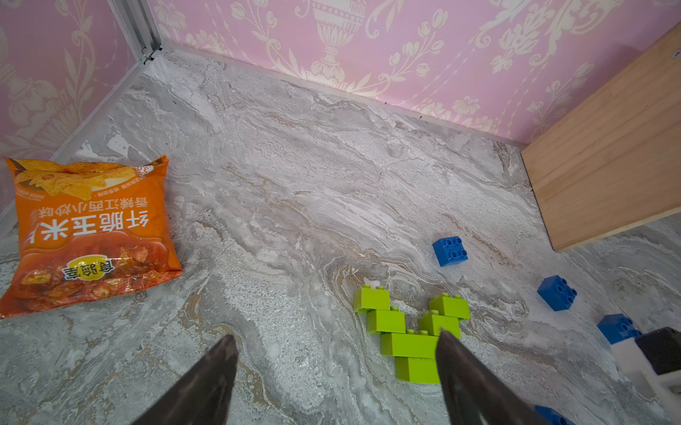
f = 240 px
Input: How much distance lies between point [61, 370] and point [282, 140], point to point (cm)? Just the number.
Output: 31.6
Input: In terms of depth, which comes first from the camera: point [282, 140] or point [61, 370]?
Output: point [61, 370]
Input: Point [514, 282] — depth (cm)? Just the number.
Output: 34.0
